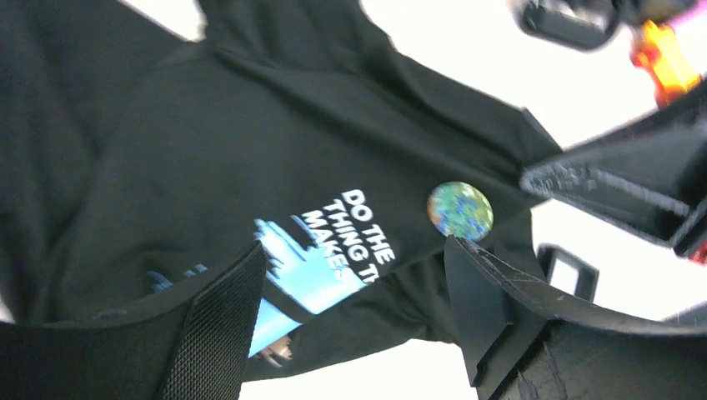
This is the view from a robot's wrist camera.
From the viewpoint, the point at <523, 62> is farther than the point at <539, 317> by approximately 33 centimetres.
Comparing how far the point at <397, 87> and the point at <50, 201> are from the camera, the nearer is the point at <50, 201>.
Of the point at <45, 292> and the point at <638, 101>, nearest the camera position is the point at <45, 292>.
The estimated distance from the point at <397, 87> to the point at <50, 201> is 24 centimetres.
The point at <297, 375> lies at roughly 29 centimetres from the camera.
